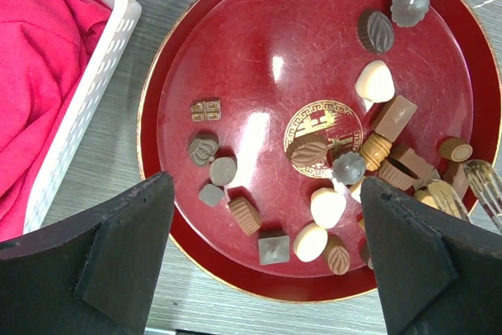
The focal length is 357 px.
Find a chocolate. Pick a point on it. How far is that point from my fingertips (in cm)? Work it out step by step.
Where the fingertips would meet: at (266, 182), depth ~ 14.9 cm
Chocolate: at (375, 81), depth ~ 28.7 cm
Forward = object depth - fingertip depth = 28.7 - 14.9 = 13.8 cm
Right of the fingertips ~ 8.6 cm
Down from the fingertips ~ -6.4 cm
Total distance = sqrt(forward**2 + right**2 + down**2) = sqrt(13.8**2 + 8.6**2 + (-6.4)**2) = 17.5 cm
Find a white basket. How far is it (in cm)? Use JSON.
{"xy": [104, 47], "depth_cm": 19.4}
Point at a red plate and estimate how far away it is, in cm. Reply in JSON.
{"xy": [252, 47], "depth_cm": 28.2}
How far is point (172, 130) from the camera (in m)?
0.291
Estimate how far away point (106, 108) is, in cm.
28.5
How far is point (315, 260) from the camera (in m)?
0.343
